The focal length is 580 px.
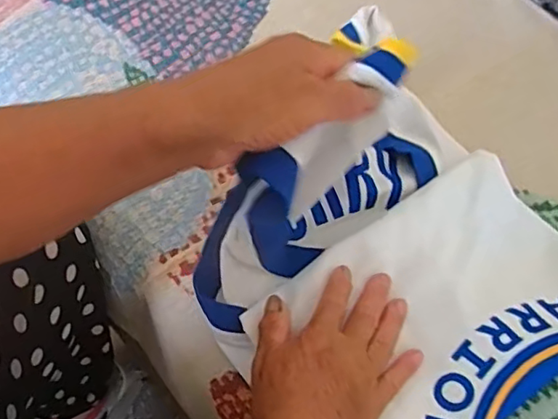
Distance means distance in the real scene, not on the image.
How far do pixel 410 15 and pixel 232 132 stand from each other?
44.5 cm

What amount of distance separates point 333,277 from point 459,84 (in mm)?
313

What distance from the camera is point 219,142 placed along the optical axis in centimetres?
32.4

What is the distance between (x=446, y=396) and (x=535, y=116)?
0.342m

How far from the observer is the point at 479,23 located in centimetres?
71.3

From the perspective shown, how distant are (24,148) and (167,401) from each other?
0.611 metres

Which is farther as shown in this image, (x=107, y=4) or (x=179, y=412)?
(x=179, y=412)

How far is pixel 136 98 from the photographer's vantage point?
1.005 feet

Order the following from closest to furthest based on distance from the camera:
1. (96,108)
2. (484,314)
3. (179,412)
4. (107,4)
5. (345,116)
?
(96,108)
(345,116)
(484,314)
(107,4)
(179,412)

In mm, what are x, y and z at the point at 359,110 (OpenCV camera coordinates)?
(44, -56, 365)

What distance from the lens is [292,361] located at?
37.2cm

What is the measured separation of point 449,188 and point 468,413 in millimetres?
185

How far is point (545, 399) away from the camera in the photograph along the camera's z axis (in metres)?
0.452

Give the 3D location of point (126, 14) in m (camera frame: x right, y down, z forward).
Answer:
(-0.159, -0.195, 0.604)

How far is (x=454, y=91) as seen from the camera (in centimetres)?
65.8

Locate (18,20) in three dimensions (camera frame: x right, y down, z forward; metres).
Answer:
(-0.268, -0.191, 0.588)

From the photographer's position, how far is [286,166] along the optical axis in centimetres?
36.1

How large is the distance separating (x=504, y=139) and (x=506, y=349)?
256 mm

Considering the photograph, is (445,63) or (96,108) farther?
(445,63)

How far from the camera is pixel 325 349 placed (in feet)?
1.257

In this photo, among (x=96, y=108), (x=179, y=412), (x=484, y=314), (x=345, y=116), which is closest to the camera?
(x=96, y=108)

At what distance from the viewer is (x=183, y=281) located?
488mm

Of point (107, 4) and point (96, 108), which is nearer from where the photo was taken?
point (96, 108)
